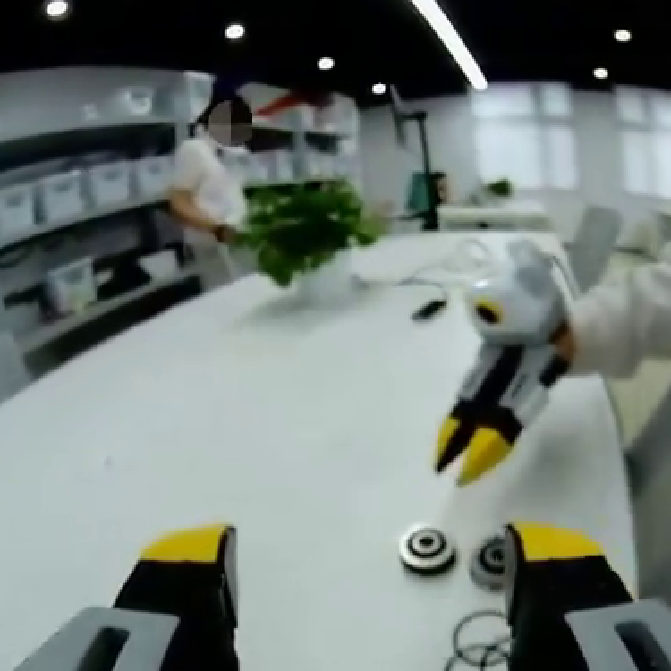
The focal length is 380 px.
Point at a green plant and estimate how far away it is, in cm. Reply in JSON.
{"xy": [299, 226], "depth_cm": 79.2}
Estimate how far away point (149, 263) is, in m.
2.272
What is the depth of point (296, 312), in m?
0.904
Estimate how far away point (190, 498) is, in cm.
34.8
